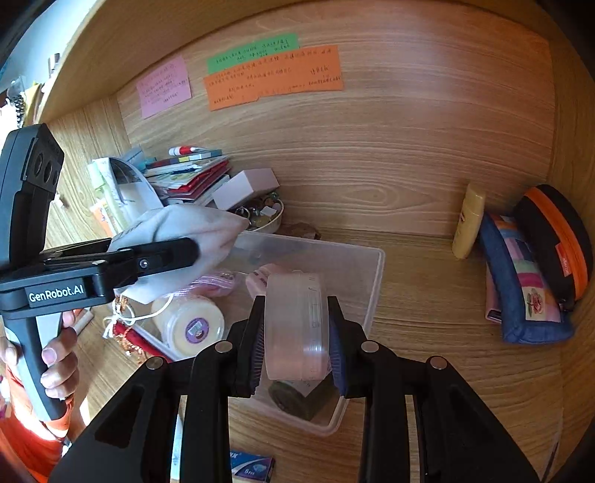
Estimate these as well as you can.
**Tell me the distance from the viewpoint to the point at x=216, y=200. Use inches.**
~12 in

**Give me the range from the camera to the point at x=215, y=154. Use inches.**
~13 in

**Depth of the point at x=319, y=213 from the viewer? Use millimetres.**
~357 mm

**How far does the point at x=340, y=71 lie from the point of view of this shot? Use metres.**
~0.21 m

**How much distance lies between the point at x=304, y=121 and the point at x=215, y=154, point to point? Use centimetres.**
~15 cm

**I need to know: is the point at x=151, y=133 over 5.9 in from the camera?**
yep

